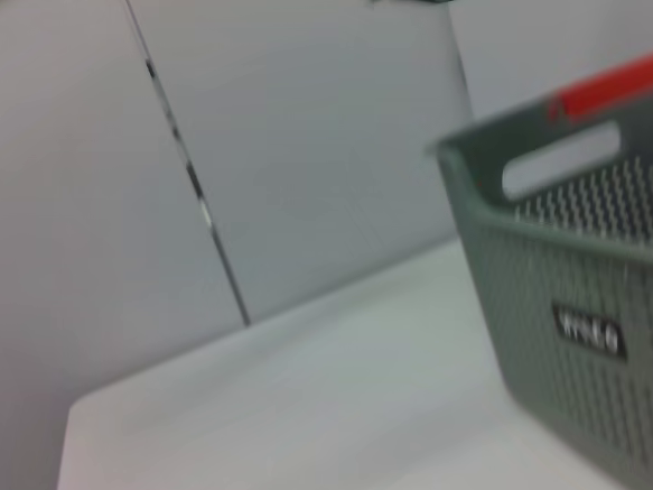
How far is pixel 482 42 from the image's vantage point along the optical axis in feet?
2.702

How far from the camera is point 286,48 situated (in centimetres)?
82.5

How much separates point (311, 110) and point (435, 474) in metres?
0.516

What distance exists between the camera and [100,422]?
2.415 feet

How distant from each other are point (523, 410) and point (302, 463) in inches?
6.76

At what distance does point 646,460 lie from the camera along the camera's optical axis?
34.8 centimetres

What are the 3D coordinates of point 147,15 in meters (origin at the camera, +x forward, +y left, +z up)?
(0.778, 0.202, 0.260)

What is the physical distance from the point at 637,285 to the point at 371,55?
24.19 inches

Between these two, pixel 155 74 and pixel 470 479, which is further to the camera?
pixel 155 74

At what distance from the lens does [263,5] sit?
0.807m

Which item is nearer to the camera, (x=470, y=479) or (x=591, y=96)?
(x=470, y=479)

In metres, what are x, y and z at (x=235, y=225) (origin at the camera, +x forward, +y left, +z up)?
(0.858, 0.114, 0.024)

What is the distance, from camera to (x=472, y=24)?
0.828 meters

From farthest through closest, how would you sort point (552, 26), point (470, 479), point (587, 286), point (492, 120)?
point (552, 26) → point (492, 120) → point (470, 479) → point (587, 286)

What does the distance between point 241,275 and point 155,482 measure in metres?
0.340

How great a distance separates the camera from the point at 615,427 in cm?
36.5

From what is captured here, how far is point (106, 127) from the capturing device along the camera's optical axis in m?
0.794

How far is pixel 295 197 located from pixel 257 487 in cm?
42.9

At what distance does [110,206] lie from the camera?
32.08 inches

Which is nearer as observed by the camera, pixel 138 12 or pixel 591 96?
pixel 591 96

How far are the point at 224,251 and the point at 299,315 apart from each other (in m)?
0.126

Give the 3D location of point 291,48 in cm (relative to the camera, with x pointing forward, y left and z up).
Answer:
(82.7, 4.2, 23.8)

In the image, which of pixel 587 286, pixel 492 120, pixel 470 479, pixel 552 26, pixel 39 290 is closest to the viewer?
pixel 587 286
